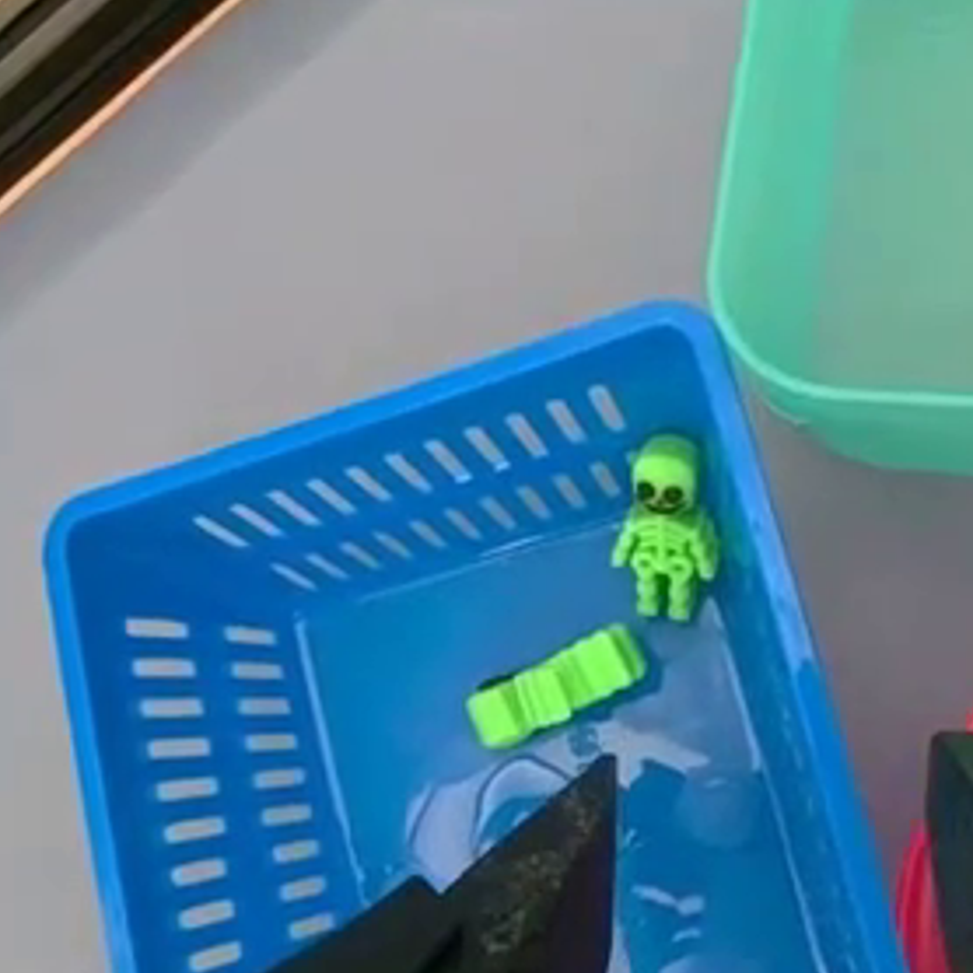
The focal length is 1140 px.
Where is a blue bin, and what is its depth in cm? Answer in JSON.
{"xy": [323, 575], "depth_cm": 21.9}
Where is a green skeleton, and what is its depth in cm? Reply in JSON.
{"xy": [666, 544], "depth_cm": 19.8}
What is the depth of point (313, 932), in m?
0.209
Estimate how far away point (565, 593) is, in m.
0.222
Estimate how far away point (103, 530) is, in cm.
18.3
